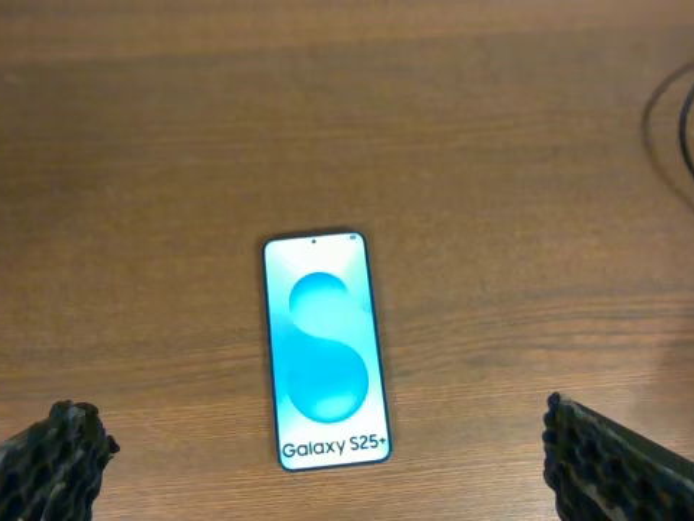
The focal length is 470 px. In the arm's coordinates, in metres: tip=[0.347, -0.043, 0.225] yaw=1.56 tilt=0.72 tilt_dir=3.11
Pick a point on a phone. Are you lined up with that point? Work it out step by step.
Phone: at (326, 363)
Spot straight below the gripper: (320, 400)
Error right in the picture: about 0.003 m
Error up in the picture: about 0.024 m
Picture right, in the arm's axes = (cos(yaw), sin(yaw)) = (cos(1.56), sin(1.56)) = (0.011, 1.000)
Picture up, in the arm's axes = (-sin(yaw), cos(yaw)) = (-1.000, 0.011)
Move = error right * picture right + error up * picture up = 0.003 * (0.011, 1.000) + 0.024 * (-1.000, 0.011) = (-0.024, 0.003) m
Goal = tip + move = (0.347, -0.043) + (-0.024, 0.003) = (0.323, -0.040) m
Length of the move = sqrt((-0.024)^2 + 0.003^2) = 0.024 m
Lined up (within 0.02 m)? 0.024 >= 0.02, so no
